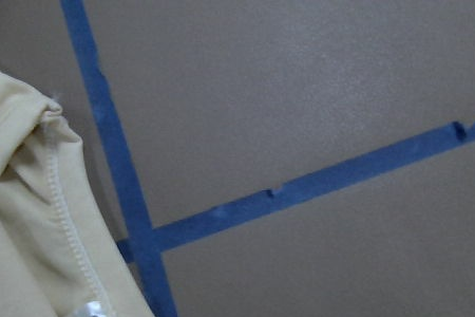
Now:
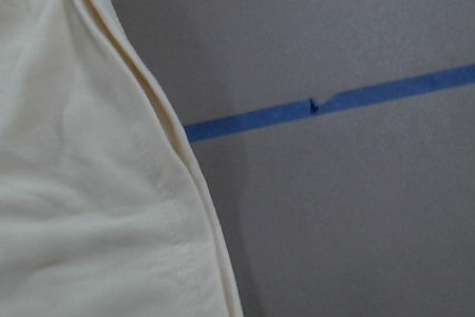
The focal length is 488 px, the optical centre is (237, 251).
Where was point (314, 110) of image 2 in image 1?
[462, 136]
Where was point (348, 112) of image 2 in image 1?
out of view
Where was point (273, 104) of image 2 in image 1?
[406, 135]
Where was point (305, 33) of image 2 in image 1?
[423, 37]
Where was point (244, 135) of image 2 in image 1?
[377, 182]
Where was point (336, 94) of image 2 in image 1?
out of view
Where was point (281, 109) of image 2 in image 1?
[418, 140]
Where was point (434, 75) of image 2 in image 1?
out of view
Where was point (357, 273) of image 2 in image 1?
out of view
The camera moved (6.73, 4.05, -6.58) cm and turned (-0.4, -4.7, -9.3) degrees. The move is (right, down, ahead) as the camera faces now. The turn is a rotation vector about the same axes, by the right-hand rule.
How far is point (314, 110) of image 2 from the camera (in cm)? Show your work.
Match in image 1: (462, 136)
Lens distortion: small
Without the rotation = (462, 136) rotated by (0.4, 4.7, 9.3) degrees = (530, 170)
Disparity in x = 530 - 314 = 216 px
Pixels from centre = 530 - 237 = 293 px
Depth = (focal length * move right - pixels from centre * move ahead) / disparity = (488 * 6.73 - 293 * (-6.58)) / 216 = (3284.24 - (-1927.94)) / 216 = 5212.18 / 216 = 24.1 cm
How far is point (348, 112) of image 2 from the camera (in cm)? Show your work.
Match in image 1: out of view, so can't triangulate
Depth by eye ≈ 23.7 cm
